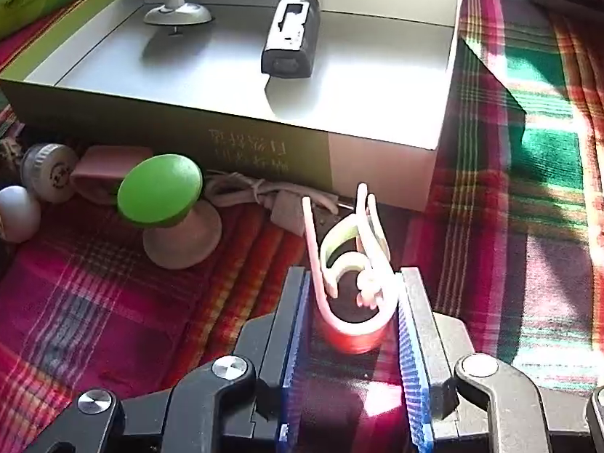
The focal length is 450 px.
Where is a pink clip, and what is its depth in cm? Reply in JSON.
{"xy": [377, 283], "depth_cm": 11.5}
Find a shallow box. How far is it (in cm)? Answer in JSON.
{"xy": [102, 75], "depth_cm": 24.9}
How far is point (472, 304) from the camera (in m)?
0.150
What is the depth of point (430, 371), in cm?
7.9
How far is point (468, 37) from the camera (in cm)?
26.3
